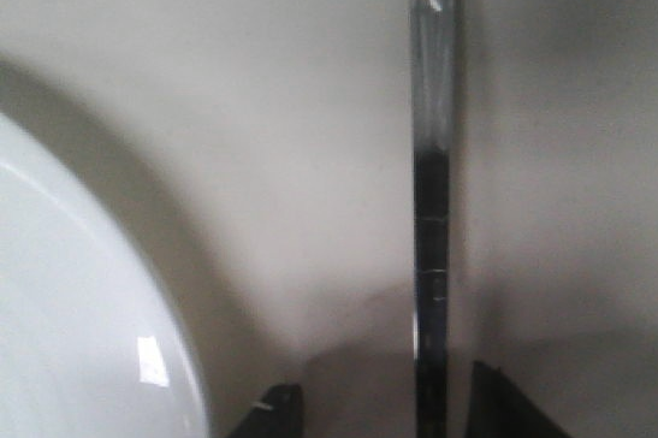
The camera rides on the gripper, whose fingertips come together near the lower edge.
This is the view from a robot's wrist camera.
By how much, and which way, is the white round plate @ (x=105, y=419) off to the side of the gripper? I need it in inches.
2.5 to the left

Give the depth of the white round plate @ (x=105, y=419) relative to the camera. I need it in inches. Leave out the unit.
5.1

